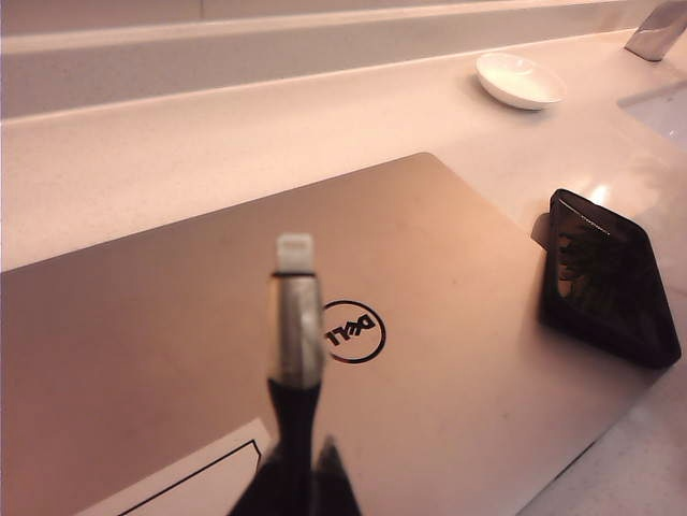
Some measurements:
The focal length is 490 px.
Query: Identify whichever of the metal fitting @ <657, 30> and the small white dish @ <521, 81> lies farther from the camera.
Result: The metal fitting.
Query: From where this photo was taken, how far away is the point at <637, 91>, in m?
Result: 0.622 m.
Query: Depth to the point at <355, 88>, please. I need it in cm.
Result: 48.5 cm.
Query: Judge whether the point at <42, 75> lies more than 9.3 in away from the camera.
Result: Yes.
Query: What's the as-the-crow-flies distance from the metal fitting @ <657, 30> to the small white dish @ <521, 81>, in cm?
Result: 30.3 cm.
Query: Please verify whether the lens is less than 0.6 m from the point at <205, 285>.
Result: Yes.
